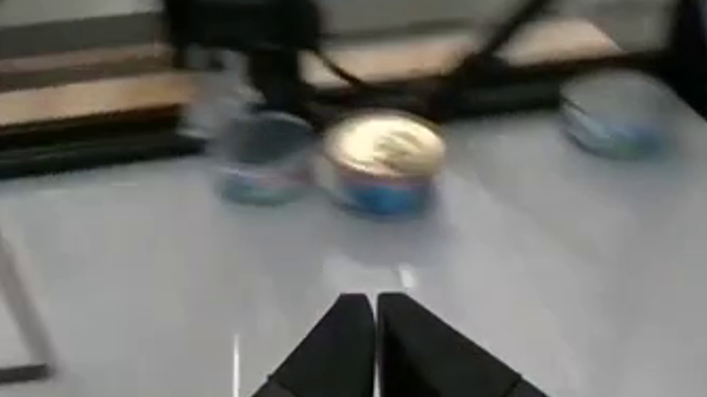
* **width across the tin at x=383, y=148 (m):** 0.086
